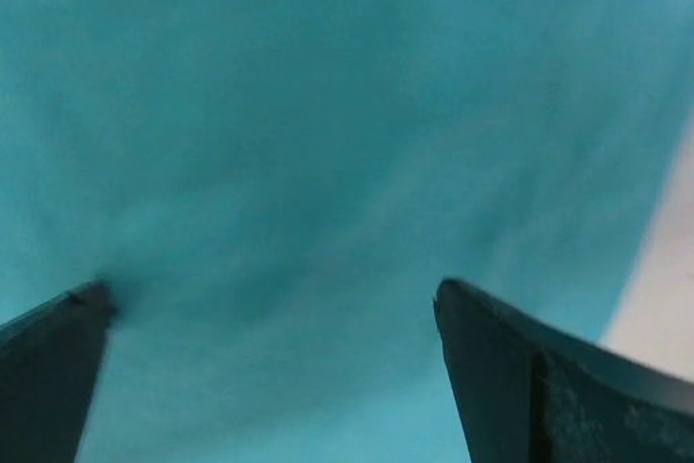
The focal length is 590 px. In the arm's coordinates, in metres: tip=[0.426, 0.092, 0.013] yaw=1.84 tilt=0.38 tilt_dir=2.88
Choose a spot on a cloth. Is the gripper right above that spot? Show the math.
Cloth: pixel (276, 102)
Going straight down, the gripper lands at: (262, 271)
Offset right in the picture ~ 0.004 m
Offset up in the picture ~ 0.047 m
Picture right, in the arm's axes = (cos(yaw), sin(yaw)) = (cos(1.84), sin(1.84)) = (-0.266, 0.964)
Picture up, in the arm's axes = (-sin(yaw), cos(yaw)) = (-0.964, -0.266)
Move = offset right * picture right + offset up * picture up = 0.004 * (-0.266, 0.964) + 0.047 * (-0.964, -0.266) = (-0.046, -0.009) m
New position = tip + move = (0.426, 0.092) + (-0.046, -0.009) = (0.380, 0.083) m
Distance to move = sqrt((-0.046)**2 + (-0.009)**2) = 0.047 m
Lined up (within 0.02 m)? 0.047 >= 0.02, so no
